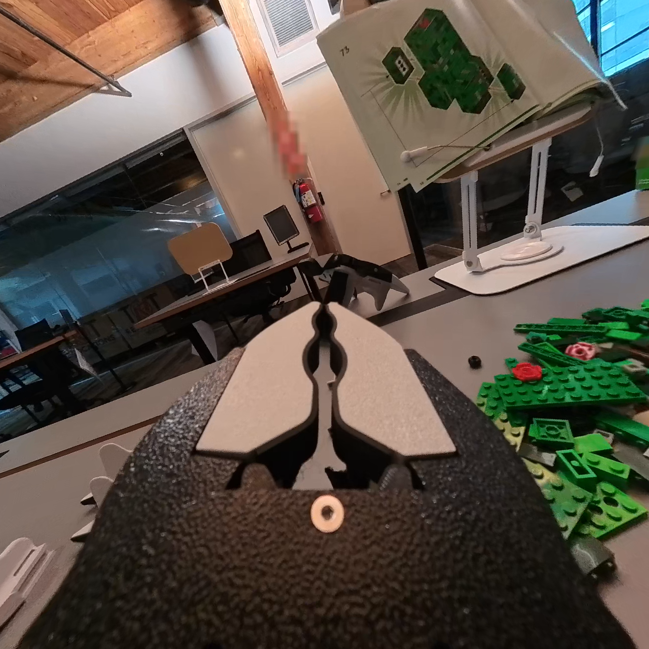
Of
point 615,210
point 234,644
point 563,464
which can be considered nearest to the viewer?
point 234,644

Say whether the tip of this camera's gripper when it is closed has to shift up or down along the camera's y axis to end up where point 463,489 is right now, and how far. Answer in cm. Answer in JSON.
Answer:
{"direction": "down", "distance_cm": 4.3}

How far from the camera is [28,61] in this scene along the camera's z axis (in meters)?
2.828

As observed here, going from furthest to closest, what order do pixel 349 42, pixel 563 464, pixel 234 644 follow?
pixel 349 42 → pixel 563 464 → pixel 234 644

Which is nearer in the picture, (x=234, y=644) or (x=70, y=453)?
(x=234, y=644)

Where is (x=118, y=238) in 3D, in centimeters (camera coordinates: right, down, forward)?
(-283.1, -118.5, 373.6)

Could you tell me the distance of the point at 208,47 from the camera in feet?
9.726

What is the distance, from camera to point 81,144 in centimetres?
324.4

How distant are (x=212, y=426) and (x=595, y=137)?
414.3 cm

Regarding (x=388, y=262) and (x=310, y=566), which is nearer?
(x=310, y=566)

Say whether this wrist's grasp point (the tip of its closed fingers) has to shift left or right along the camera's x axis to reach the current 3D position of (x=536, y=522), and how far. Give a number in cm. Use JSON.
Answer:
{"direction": "right", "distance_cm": 4.0}

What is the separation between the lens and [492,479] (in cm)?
5.9

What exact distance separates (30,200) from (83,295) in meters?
1.289

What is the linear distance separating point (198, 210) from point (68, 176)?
154.3 cm

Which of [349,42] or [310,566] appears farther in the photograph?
[349,42]

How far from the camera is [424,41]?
0.284 m

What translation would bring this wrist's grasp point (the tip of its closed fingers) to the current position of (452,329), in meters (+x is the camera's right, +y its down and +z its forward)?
(0.144, 0.015, 0.164)

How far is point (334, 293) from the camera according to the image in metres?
0.389

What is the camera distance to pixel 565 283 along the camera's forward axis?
1.004ft

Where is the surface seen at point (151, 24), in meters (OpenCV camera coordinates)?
(-1.789, -3.098, 2.812)

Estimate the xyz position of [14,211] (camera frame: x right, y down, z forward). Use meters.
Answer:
(-3.962, -1.442, 3.482)

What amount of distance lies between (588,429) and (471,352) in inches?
4.37

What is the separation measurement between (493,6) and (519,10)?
0.029 m

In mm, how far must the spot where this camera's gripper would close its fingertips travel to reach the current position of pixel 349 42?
319

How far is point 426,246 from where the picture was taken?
3.821m

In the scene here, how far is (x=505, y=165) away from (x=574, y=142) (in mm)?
795

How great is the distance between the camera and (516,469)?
0.198 ft
